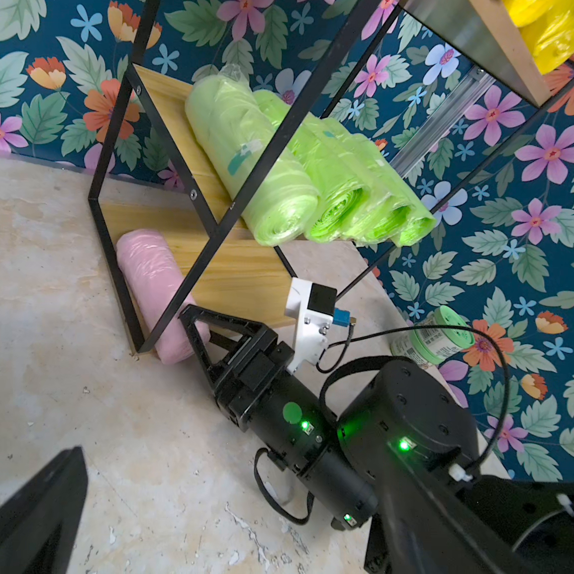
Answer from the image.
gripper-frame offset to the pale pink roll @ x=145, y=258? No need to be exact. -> Measured from the fingertips in the end effector's frame, the pale pink roll @ x=145, y=258 lies 10 centimeters left, 6 centimeters down and 26 centimeters forward.
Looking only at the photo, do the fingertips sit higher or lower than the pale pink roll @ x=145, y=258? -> In the photo, the fingertips appear lower than the pale pink roll @ x=145, y=258.
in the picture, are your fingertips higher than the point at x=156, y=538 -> Yes.
